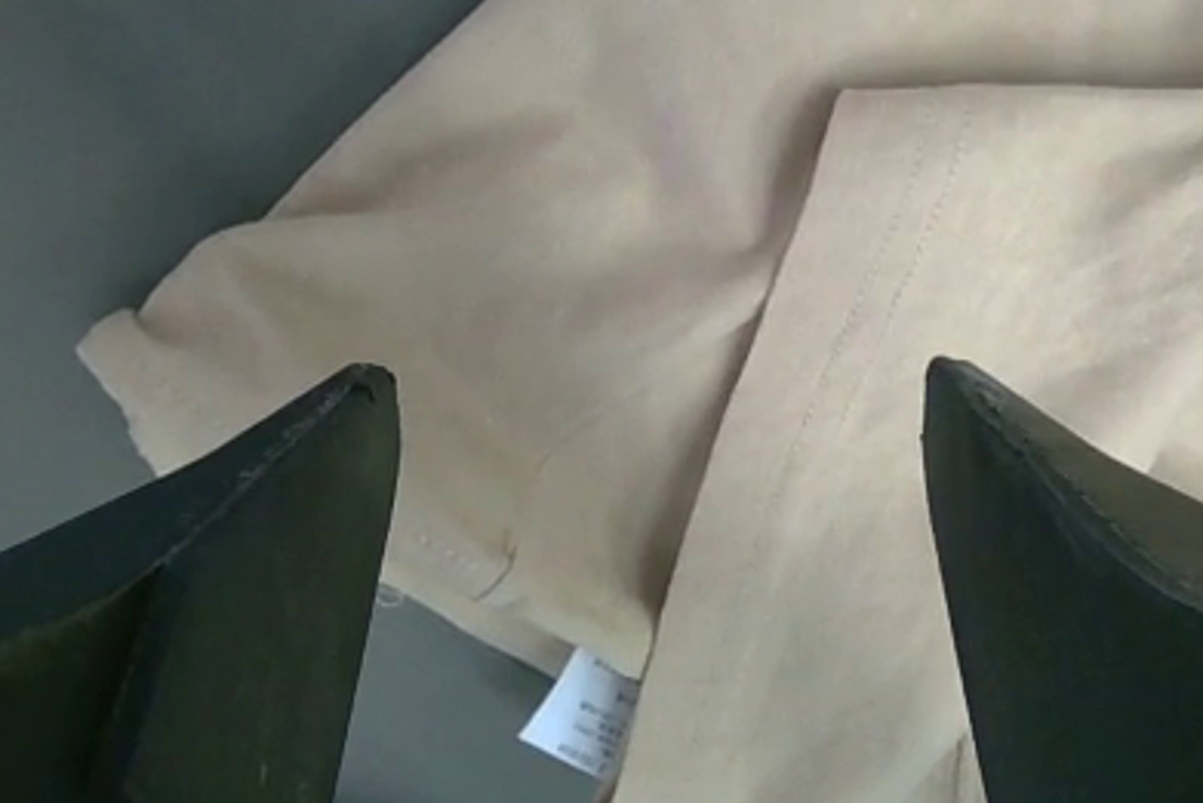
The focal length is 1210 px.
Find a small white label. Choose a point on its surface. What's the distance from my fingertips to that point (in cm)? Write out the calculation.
Where the fingertips would meet: at (654, 394), depth ≈ 14.9 cm
Small white label: at (579, 727), depth ≈ 26.2 cm
Ahead = object depth − fingertip depth = 26.2 − 14.9 = 11.3 cm
Right of the fingertips ≈ -1.6 cm
Down from the fingertips ≈ 8.8 cm
Distance = √(ahead² + right² + down²) = √(11.3² + (-1.6)² + 8.8²) = 14.4 cm
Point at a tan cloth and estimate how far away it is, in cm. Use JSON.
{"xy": [1118, 29], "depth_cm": 22.0}
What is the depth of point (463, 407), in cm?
22.8
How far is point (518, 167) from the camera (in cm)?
22.8
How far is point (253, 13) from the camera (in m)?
0.226
